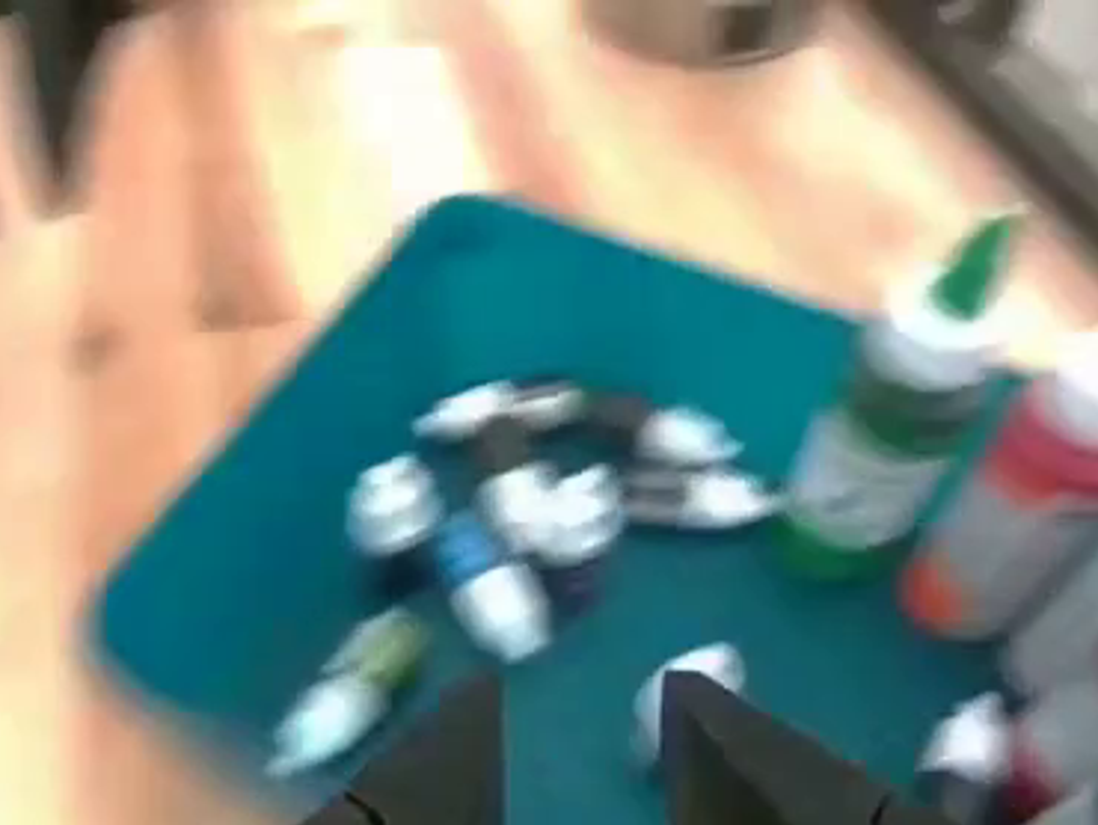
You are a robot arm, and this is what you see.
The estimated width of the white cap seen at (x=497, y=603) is 0.8 inches.
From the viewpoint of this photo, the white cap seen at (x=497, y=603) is 10.5 inches away.
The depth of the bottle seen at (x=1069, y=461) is 8.9 inches.
